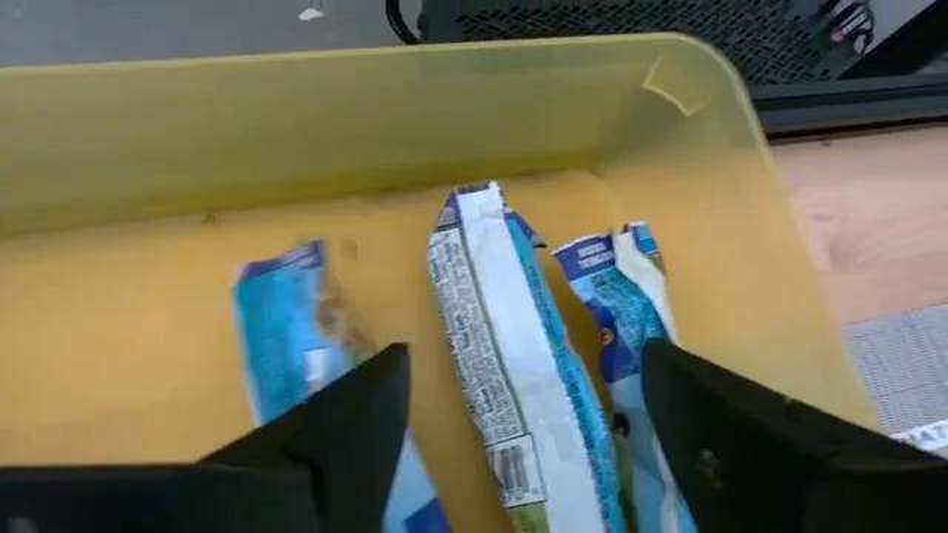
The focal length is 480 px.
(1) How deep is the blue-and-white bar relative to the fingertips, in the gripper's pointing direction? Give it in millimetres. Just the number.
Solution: 26
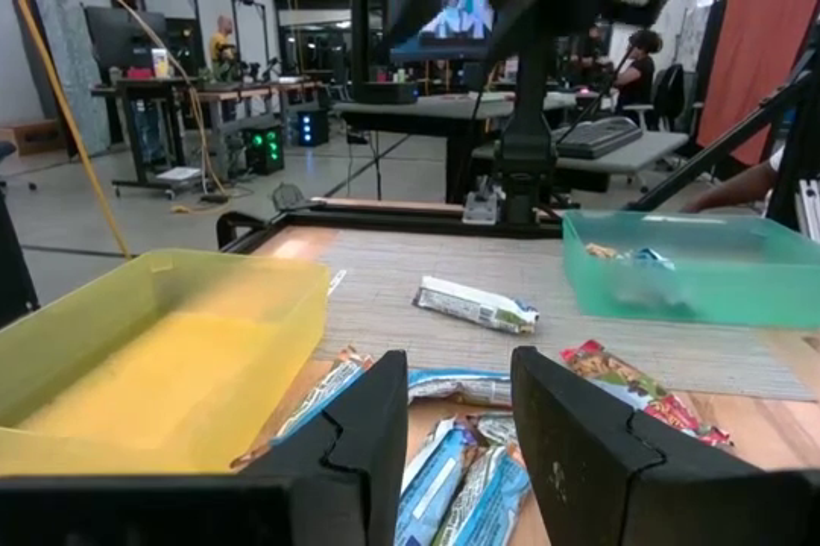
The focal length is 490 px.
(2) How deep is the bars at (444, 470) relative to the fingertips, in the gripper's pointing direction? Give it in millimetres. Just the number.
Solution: 136
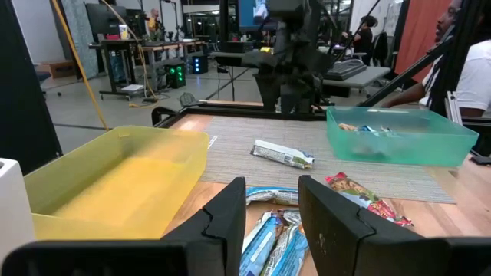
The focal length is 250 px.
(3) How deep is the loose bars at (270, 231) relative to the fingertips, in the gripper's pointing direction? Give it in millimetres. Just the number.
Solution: 146
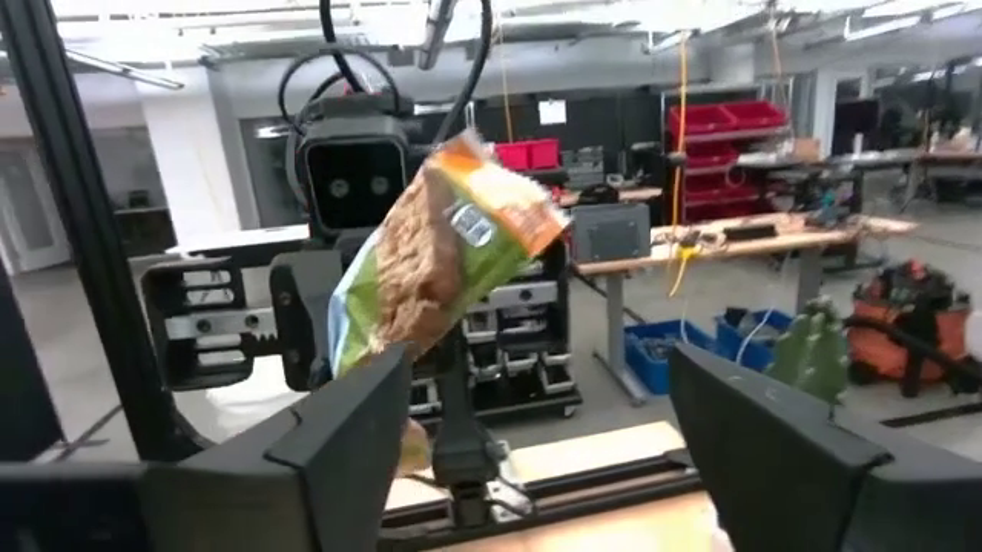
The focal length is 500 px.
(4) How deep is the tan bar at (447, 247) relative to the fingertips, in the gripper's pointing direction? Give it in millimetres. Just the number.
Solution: 27
